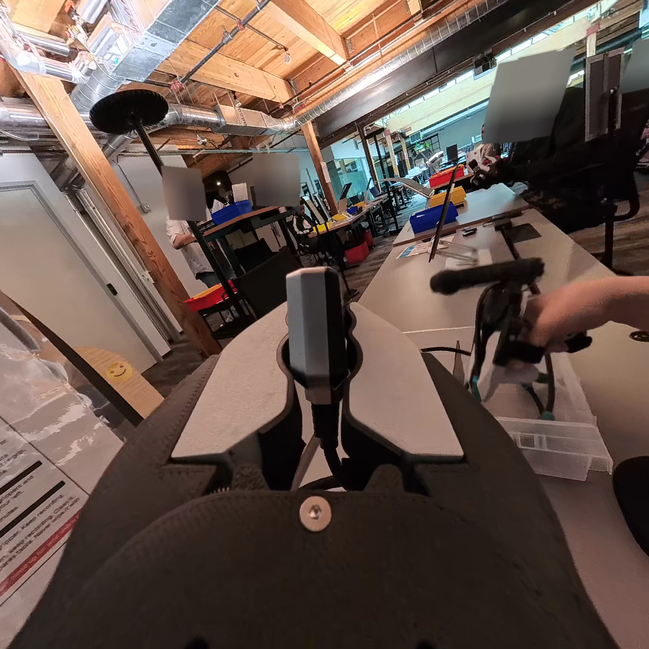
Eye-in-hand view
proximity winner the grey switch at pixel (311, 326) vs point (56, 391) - the grey switch at pixel (311, 326)
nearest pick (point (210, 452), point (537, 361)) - point (210, 452)
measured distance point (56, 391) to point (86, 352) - 4.9 cm
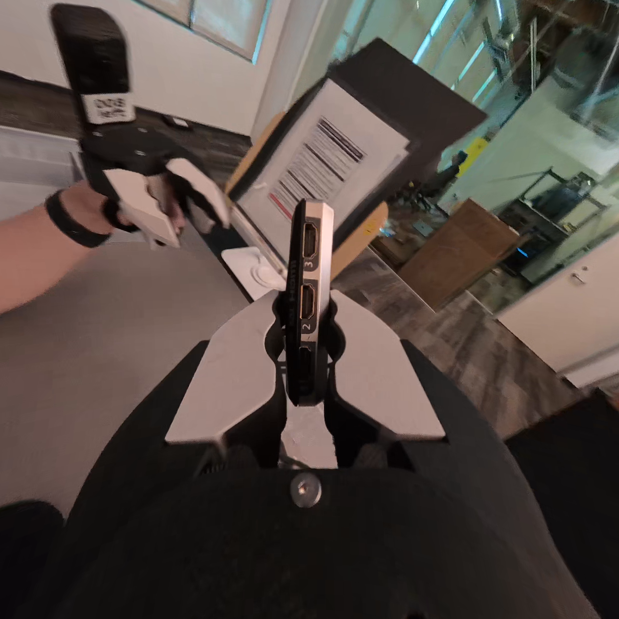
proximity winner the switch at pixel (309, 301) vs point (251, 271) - the switch at pixel (309, 301)
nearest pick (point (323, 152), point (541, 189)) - point (323, 152)
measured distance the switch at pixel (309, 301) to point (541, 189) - 684.5 cm
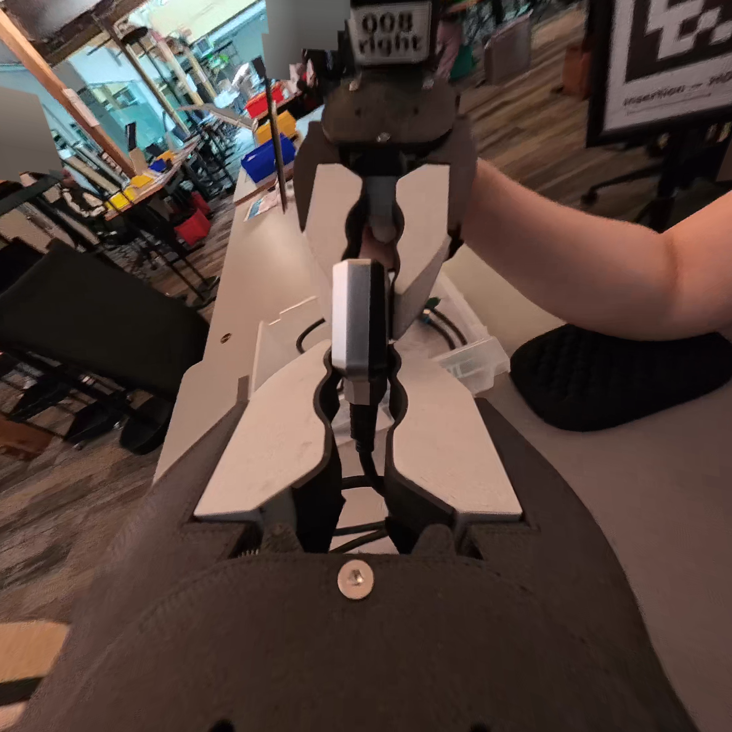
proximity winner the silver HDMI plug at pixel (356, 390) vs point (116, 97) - the silver HDMI plug at pixel (356, 390)
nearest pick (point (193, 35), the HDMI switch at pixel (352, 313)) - the HDMI switch at pixel (352, 313)
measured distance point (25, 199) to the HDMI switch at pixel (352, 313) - 276.2 cm
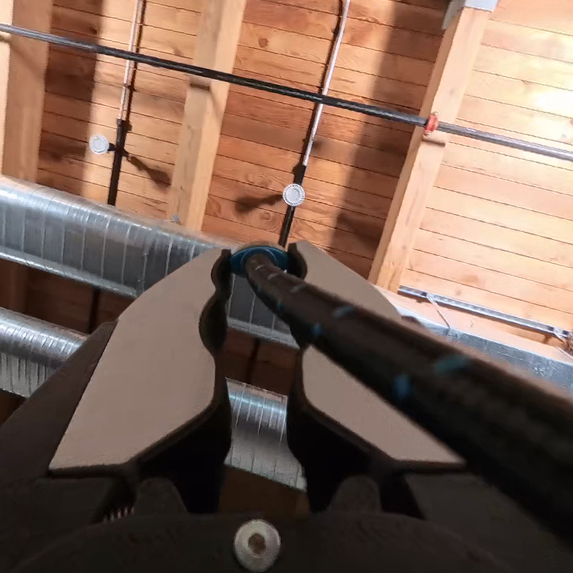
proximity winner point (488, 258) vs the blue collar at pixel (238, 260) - the blue collar at pixel (238, 260)
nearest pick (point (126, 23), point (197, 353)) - point (197, 353)
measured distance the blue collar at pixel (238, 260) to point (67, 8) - 312.8 cm
